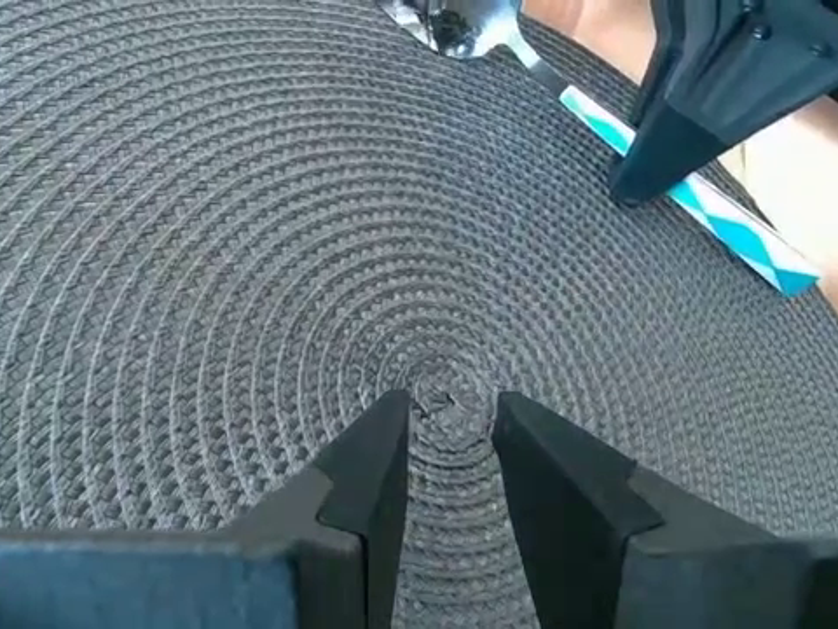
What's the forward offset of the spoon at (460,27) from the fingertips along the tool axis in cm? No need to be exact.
around 14 centimetres
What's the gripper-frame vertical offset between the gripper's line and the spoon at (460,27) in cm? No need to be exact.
up 9 centimetres
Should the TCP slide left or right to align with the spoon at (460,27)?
right
